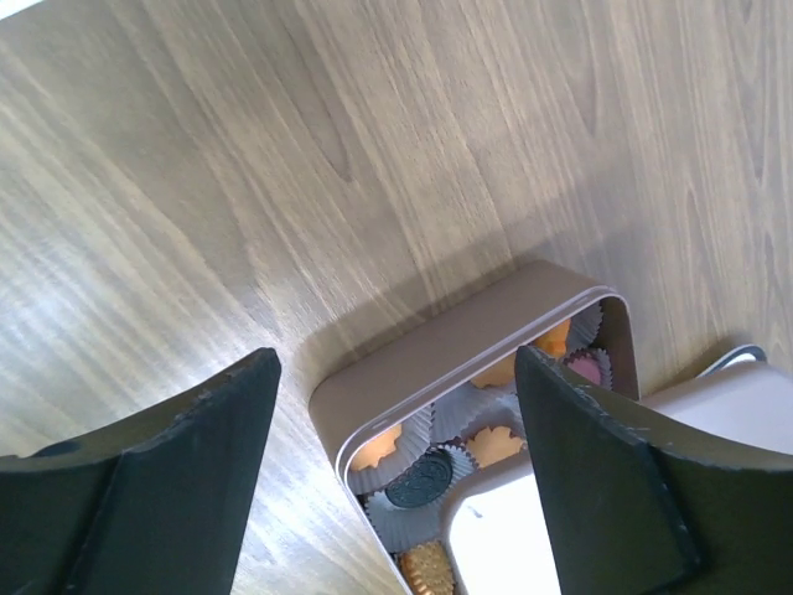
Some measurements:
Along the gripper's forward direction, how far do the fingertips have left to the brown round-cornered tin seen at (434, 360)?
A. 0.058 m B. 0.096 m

A. 0.058 m

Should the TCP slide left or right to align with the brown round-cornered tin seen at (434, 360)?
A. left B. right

B. right

